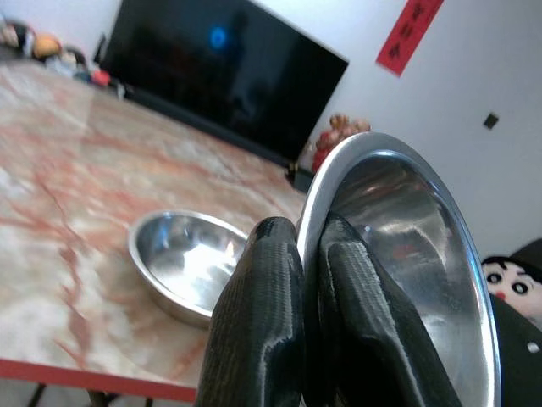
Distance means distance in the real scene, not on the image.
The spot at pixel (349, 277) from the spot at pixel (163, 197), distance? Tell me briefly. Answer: I get 18.8 in.
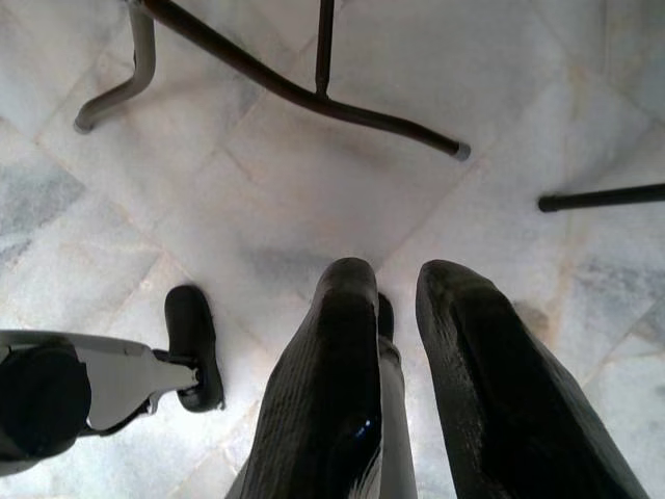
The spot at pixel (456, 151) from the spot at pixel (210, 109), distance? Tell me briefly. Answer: I get 15.7 in.
